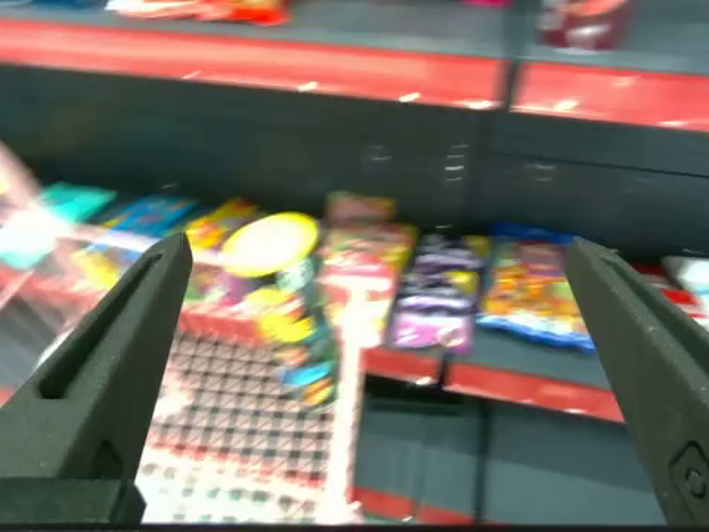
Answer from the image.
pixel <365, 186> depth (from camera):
34.2 inches
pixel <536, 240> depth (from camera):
32.2 inches
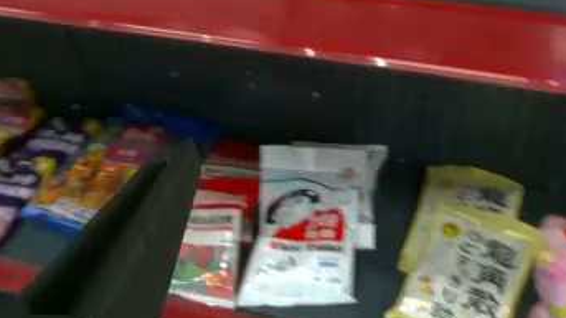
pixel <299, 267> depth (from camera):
25.7 inches
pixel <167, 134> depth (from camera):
33.4 inches
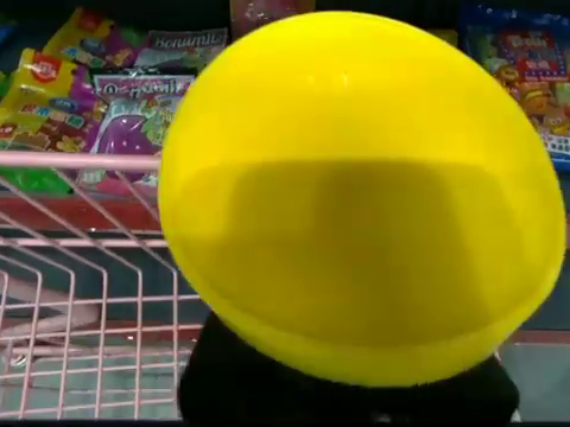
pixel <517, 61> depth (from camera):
17.8 inches
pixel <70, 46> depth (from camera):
18.2 inches
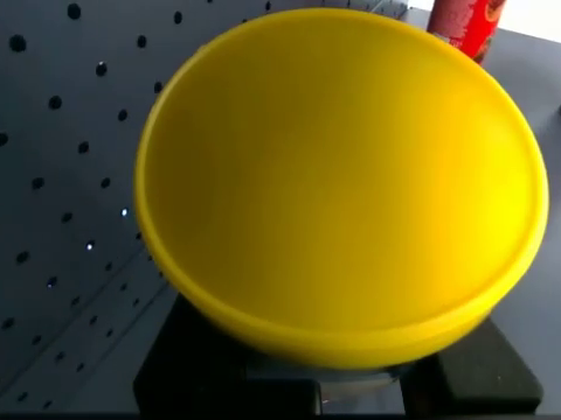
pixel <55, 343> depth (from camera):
8.5 inches
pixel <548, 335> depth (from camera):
9.1 inches
